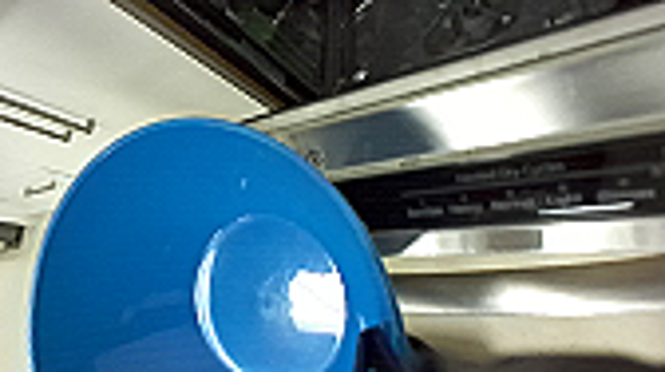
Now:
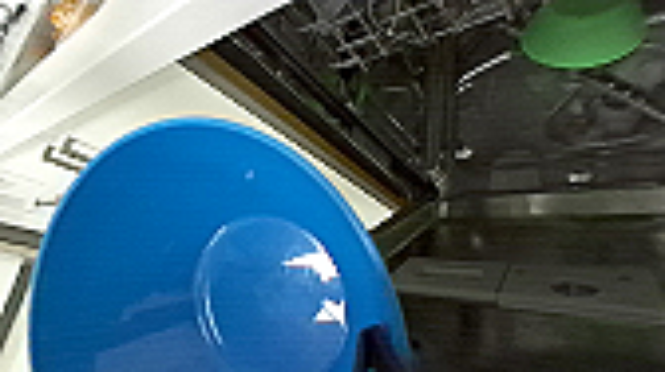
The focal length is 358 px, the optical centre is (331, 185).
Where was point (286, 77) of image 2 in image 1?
out of view
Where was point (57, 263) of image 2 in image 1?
on the gripper
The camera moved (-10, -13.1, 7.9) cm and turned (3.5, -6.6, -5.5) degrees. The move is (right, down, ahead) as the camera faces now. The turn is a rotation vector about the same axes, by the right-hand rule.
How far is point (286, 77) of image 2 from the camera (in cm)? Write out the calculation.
In image 1: out of view, so can't triangulate
Depth by eye ≈ 44.5 cm
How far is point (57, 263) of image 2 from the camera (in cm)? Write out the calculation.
In image 1: it moves with the camera, so can't triangulate
Depth by eye ≈ 18.3 cm
